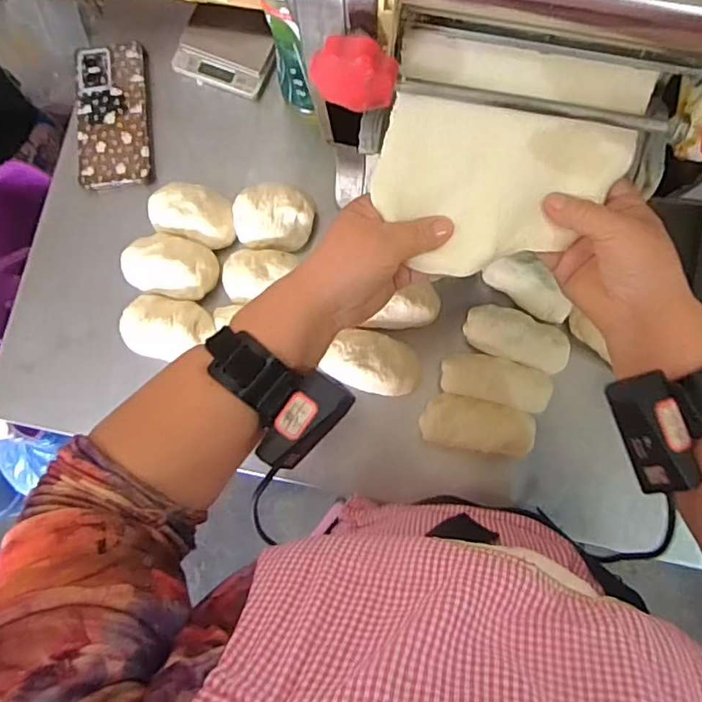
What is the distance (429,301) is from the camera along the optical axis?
1.840ft

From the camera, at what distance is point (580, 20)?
0.321 meters

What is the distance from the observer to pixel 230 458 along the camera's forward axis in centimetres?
36.2

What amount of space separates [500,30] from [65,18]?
0.839m

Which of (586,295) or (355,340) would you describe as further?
(355,340)

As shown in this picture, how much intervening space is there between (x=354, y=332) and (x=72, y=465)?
0.973ft

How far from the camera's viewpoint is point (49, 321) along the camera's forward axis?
23.82 inches

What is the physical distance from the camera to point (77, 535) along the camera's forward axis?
301mm

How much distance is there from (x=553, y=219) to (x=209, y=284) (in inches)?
13.90

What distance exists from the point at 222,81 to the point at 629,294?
0.507 m

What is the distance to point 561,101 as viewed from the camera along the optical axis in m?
0.353

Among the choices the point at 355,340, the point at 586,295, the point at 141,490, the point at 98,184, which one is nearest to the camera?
the point at 141,490

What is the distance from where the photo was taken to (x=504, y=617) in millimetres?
266

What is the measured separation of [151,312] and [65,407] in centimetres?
13.8

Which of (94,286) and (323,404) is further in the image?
(94,286)

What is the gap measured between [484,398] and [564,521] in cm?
15.8

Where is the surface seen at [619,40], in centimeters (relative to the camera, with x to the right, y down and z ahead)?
(16.0, -18.5, 33.0)

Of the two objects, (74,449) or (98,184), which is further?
(98,184)

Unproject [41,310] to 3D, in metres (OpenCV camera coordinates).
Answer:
(-0.329, -0.043, 0.608)

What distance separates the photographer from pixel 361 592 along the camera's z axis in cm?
28.1

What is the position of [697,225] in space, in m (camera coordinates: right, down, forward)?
(0.369, -0.134, 0.581)

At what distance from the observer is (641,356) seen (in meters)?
0.347

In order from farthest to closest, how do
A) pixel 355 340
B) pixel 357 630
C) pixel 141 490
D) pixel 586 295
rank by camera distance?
1. pixel 355 340
2. pixel 586 295
3. pixel 141 490
4. pixel 357 630
